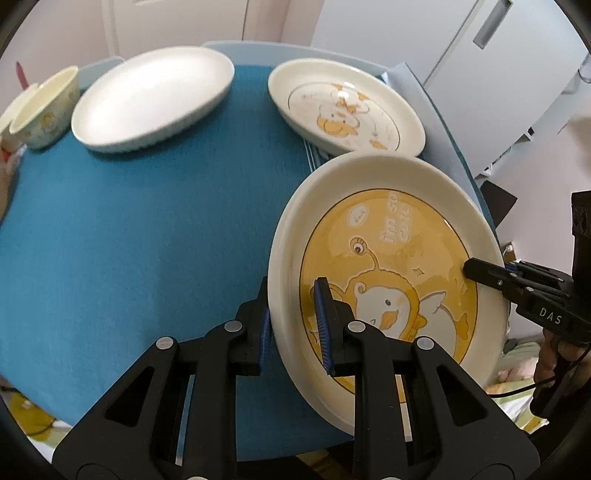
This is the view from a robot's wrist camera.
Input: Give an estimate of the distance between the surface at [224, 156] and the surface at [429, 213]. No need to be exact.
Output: Around 7 inches
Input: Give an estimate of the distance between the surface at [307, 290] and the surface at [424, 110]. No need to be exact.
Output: Around 10 inches
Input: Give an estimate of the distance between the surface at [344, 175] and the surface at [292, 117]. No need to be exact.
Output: Around 3 inches
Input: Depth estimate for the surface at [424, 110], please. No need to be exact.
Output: Around 8 inches
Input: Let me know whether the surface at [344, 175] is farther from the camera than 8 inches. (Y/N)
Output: N
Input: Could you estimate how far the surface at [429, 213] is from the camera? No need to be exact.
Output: Around 6 inches
